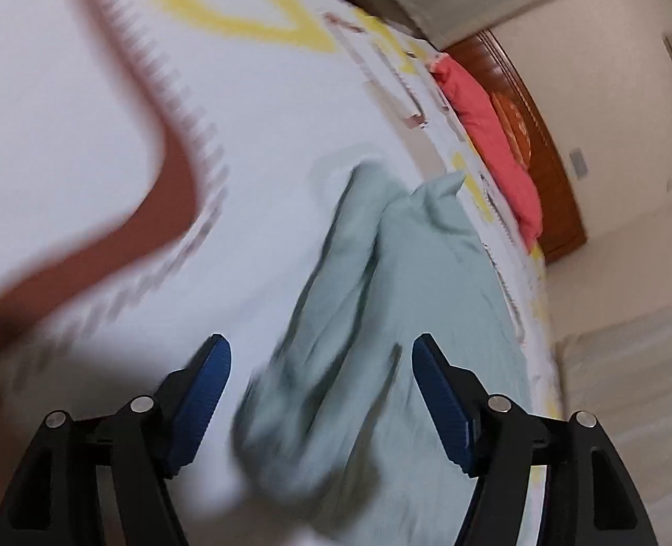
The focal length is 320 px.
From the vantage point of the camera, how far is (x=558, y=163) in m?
1.40

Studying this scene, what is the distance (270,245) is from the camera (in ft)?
0.48

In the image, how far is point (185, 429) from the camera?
69mm

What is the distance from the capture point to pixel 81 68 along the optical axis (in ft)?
0.27

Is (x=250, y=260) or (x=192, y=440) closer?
(x=192, y=440)

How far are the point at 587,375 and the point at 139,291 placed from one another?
4.448ft

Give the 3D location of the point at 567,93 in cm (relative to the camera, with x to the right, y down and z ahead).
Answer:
(126.5, -94.4, 119.8)

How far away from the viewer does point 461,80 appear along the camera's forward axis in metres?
1.06

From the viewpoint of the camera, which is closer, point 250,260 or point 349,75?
point 250,260

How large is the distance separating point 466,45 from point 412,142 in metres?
1.43

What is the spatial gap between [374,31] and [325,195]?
63.8cm

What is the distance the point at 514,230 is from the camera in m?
1.06

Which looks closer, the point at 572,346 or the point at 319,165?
the point at 319,165

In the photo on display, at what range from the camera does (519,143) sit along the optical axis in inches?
45.73

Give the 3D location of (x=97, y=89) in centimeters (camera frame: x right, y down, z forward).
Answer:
(-9.9, -7.6, 9.0)

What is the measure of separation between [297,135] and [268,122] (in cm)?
2.4

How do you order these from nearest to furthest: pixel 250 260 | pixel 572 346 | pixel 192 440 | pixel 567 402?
pixel 192 440 → pixel 250 260 → pixel 567 402 → pixel 572 346

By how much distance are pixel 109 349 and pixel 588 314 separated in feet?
5.45

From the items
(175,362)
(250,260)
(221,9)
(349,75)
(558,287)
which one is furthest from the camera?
(558,287)

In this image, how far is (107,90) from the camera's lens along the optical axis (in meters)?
0.09

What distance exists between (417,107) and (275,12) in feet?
1.21

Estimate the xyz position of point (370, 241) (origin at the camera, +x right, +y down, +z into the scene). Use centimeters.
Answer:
(2.0, -1.8, 18.4)

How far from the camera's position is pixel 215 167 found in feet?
0.43
